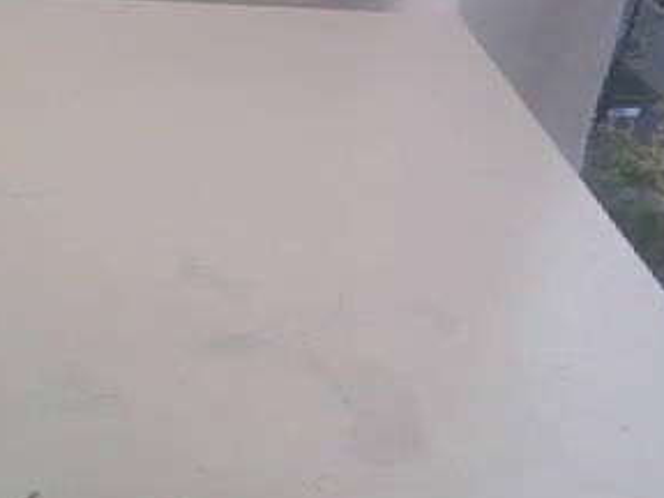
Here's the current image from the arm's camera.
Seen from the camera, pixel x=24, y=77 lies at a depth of 59 cm.
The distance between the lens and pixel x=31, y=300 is 42 cm.
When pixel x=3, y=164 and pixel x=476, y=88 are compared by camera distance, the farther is pixel x=476, y=88.
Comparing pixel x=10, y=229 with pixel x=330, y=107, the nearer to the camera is pixel x=10, y=229.
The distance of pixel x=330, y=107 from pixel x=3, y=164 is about 19 cm.
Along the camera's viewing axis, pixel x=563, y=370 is 44 cm out.
